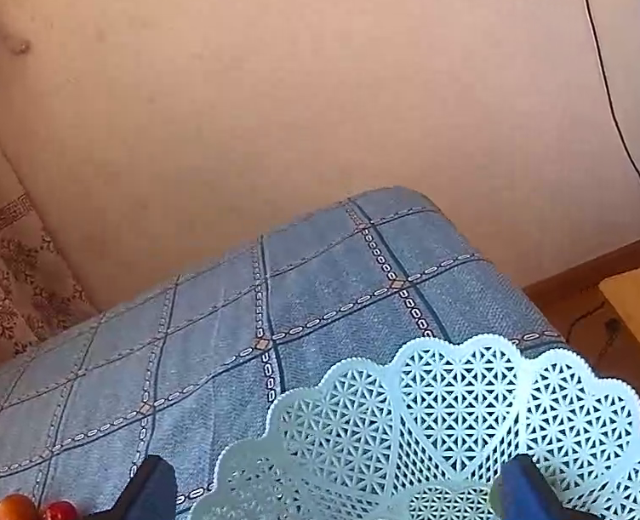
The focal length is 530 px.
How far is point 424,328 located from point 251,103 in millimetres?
949

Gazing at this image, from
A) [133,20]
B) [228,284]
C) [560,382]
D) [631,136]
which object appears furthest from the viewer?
[631,136]

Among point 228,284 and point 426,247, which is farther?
point 228,284

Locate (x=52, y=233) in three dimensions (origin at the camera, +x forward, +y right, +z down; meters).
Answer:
(1.277, -0.716, -0.089)

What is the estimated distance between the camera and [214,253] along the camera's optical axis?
1342 mm

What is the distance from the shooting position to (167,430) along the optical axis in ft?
1.327

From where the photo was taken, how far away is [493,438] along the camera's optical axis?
0.259 metres

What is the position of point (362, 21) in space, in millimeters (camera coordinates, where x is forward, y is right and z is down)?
(1140, 94, -563)

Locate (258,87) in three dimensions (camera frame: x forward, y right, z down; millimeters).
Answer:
(1188, -145, -411)

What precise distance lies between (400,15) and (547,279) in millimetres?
843

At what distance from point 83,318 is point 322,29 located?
953mm

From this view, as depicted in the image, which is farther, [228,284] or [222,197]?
[222,197]

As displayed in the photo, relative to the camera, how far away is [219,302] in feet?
1.873

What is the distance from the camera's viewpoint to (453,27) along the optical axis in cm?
115.5

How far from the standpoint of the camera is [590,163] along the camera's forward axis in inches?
51.47

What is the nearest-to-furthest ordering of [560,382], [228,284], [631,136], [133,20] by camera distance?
1. [560,382]
2. [228,284]
3. [133,20]
4. [631,136]

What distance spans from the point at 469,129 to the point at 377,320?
98.0 cm

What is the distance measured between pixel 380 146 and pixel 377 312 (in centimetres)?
90.2

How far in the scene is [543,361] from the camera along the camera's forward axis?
0.249 meters

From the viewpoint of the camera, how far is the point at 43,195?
1233 millimetres

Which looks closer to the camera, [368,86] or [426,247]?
[426,247]

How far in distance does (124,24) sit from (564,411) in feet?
4.003

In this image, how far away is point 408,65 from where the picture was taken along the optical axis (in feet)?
3.901
